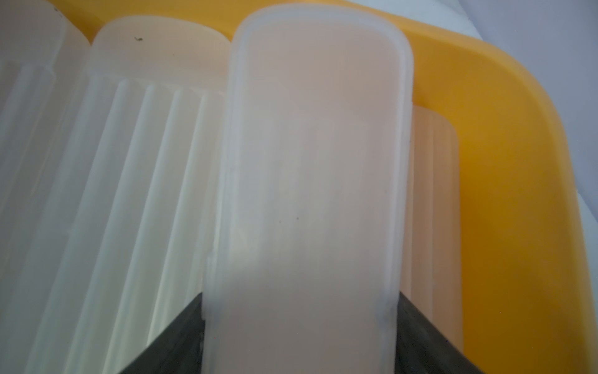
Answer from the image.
- lateral correction for the yellow tray near <528, 312>: right
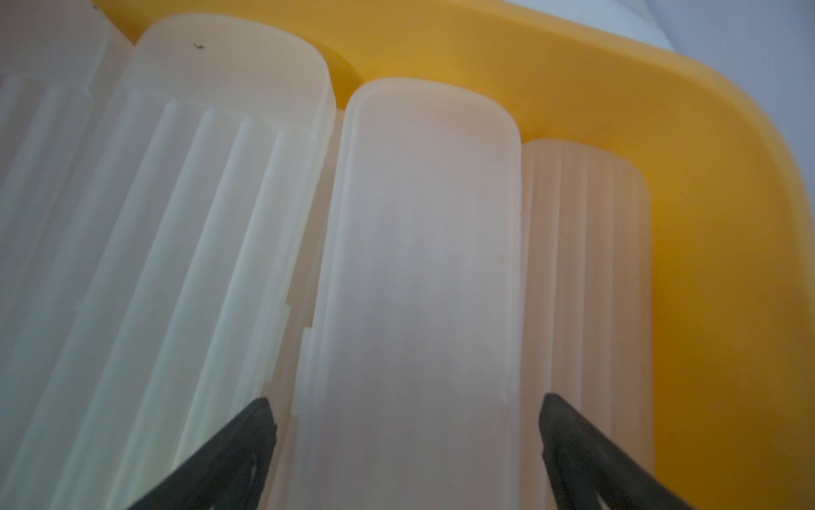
- lateral correction for the yellow tray near <584, 86>: right
